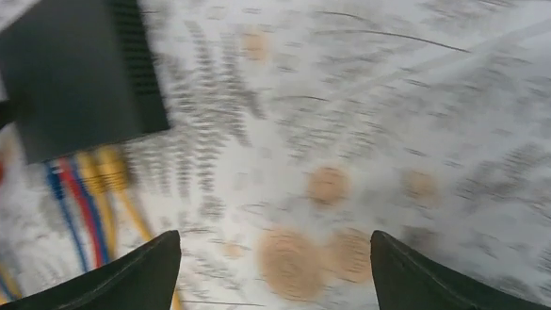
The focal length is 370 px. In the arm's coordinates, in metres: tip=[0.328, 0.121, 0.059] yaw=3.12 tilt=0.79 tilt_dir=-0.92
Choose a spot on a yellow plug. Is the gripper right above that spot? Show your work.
Yellow plug: at (92, 178)
Going straight down, the gripper lands at: (328, 206)
Gap right in the image ≈ -0.183 m
Gap up in the image ≈ -0.006 m, ignoring height (the point only appears above the landing spot because of the viewpoint)
Image right, in the arm's axes = (cos(yaw), sin(yaw)) = (cos(3.12), sin(3.12)) = (-1.000, 0.022)
Image up, in the arm's axes = (-sin(yaw), cos(yaw)) = (-0.022, -1.000)
Move = gap right × image right + gap up × image up = -0.183 × (-1.000, 0.022) + (-0.006) × (-0.022, -1.000) = (0.183, 0.002) m
Target = tip + move = (0.328, 0.121) + (0.183, 0.002) = (0.511, 0.123) m
Length of the move = √(0.183² + 0.002²) = 0.183 m
Lined up (within 0.02 m)? 0.183 ≥ 0.02, so no
